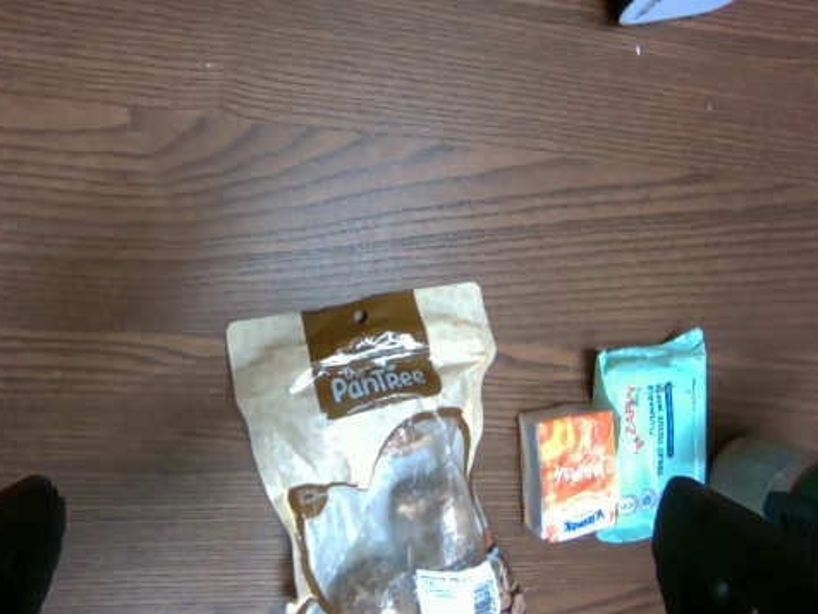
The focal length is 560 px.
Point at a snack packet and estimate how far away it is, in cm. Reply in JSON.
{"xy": [356, 372], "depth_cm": 30.9}
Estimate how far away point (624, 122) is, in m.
0.36
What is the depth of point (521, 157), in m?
0.35
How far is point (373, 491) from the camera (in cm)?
32.0
